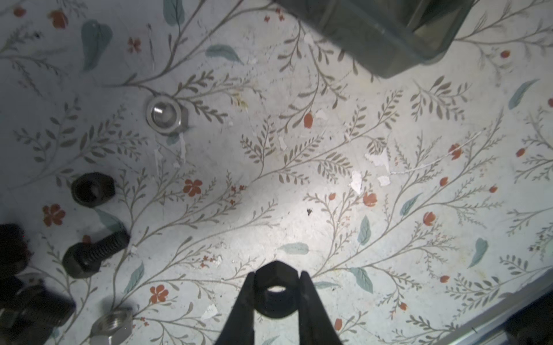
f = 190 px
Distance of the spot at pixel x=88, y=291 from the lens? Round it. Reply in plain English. Around 6 inches.
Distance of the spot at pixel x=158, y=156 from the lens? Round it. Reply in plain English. Around 6 inches.
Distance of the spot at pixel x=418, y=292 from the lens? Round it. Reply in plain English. Around 7 inches.
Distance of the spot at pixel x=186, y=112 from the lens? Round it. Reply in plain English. Around 6 inches.
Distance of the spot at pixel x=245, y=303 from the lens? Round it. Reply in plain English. Around 3 inches.
